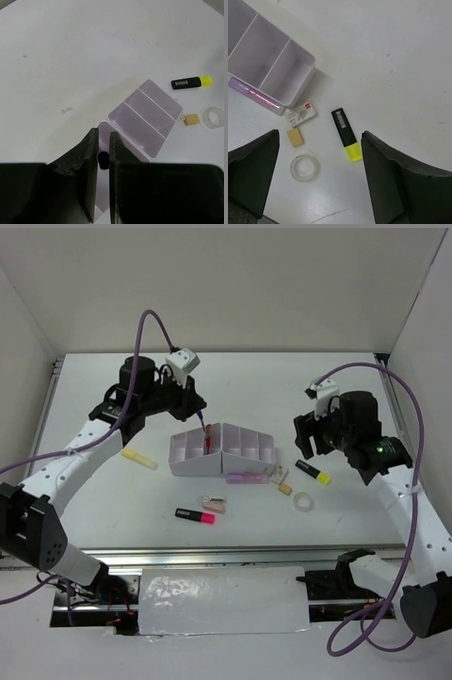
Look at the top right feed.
**Relative to where the hand is now, is the small staple box near (300,114) left or right? Reply in plain English.**
The small staple box near (300,114)? left.

**How much reach is still needed along the approach axis to get level with the tan eraser near (295,137)? Reply in plain English.**
About 4.1 in along the axis.

**How far should I advance the hand so its fingertips are level with the small staple box near (300,114)? Reply in plain English.**
Looks like 5.3 in.

